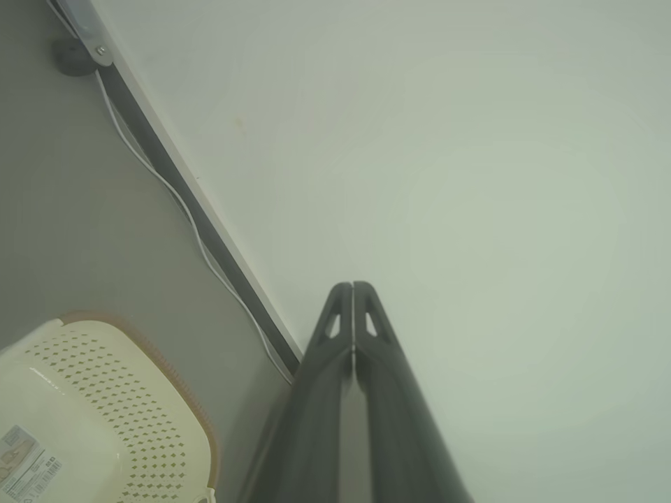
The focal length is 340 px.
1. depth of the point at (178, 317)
The camera is 66.3 cm from the point at (178, 317).
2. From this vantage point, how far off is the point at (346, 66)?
About 56.2 cm from the camera.
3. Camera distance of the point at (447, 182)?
Somewhere near 61.9 cm.
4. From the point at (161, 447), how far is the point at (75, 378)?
approx 14.7 cm
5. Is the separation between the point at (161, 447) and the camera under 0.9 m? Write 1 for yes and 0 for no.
1
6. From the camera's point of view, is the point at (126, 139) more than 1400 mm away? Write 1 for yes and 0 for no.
0
